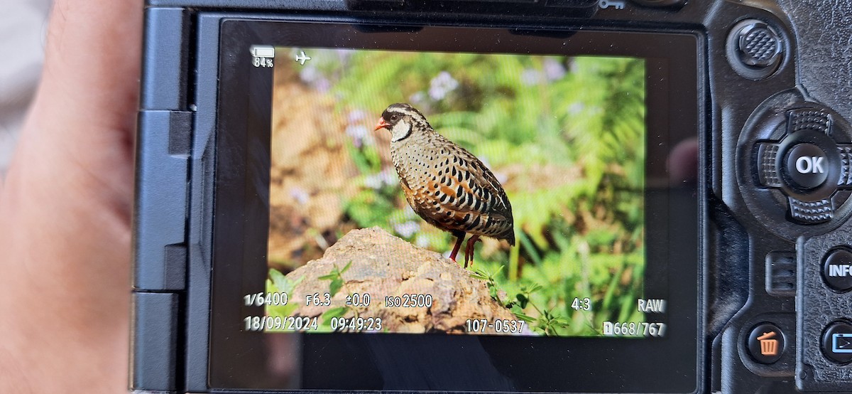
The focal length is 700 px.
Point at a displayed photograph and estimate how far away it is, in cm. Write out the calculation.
Pixel: (456, 193)
Endpoints: (269, 193), (644, 190)
Apparent size = √((644 − 269)² + (193 − 190)²) = 375 px
Real size ≈ 5.6 cm
Distance = focal length × real size / apparent size = 700 × 5.6 / 375 = 10.5 cm
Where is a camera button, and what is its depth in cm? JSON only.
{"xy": [755, 48], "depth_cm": 10.4}
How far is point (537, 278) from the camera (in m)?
0.104
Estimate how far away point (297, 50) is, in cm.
10.3
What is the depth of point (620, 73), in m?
0.104
